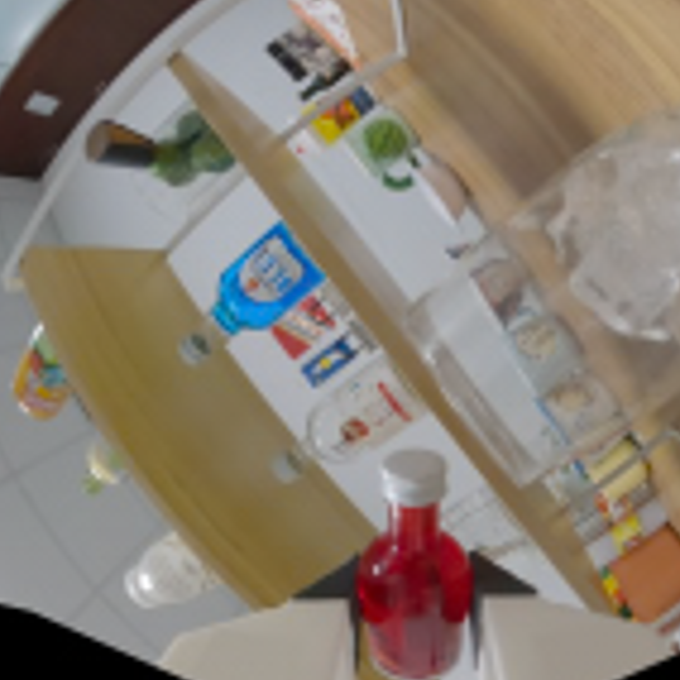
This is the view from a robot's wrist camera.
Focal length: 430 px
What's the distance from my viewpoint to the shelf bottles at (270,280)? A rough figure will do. approx. 20 cm
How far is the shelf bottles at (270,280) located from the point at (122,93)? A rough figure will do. approx. 303 cm
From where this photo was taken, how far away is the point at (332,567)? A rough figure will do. approx. 30 cm
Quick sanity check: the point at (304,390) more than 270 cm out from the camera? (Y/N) N
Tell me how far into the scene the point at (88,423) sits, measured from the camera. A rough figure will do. approx. 187 cm
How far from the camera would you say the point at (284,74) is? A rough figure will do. approx. 196 cm
